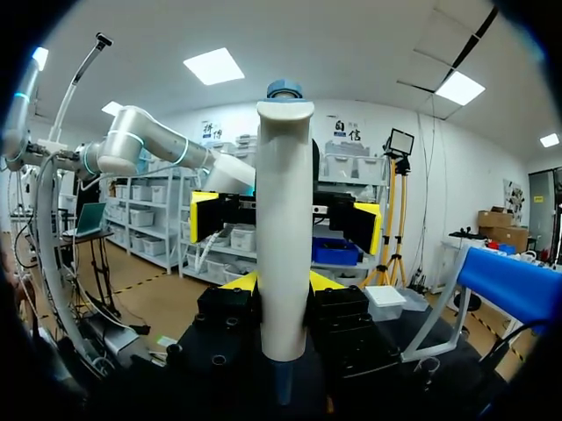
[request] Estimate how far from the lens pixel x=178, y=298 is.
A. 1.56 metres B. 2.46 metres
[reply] A.
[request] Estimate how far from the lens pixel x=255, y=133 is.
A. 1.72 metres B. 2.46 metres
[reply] B.
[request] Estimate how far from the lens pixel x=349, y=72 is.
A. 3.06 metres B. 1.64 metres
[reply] B.
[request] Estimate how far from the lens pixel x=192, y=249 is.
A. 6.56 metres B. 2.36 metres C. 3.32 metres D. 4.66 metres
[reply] B.
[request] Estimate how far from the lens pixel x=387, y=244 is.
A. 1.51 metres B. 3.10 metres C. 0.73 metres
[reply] A.
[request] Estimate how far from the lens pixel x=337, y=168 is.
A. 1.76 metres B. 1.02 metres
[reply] A.
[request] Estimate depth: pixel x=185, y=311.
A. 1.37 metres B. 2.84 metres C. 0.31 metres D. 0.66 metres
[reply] A.
